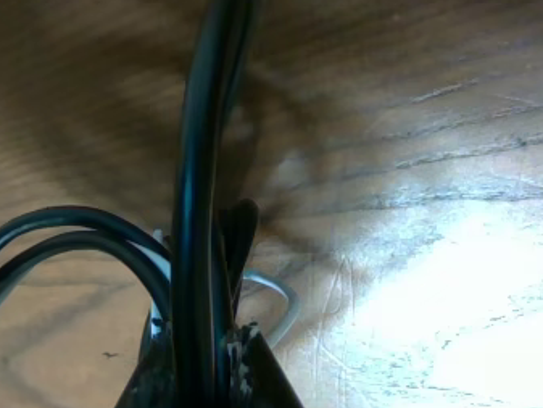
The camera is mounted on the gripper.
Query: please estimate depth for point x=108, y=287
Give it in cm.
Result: 20.0
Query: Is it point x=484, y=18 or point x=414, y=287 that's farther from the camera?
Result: point x=414, y=287
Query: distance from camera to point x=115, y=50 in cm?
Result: 16.4
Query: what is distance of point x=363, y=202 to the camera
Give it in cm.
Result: 15.5
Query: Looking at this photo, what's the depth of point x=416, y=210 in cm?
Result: 15.1
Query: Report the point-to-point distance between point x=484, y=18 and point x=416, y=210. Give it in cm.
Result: 5.1
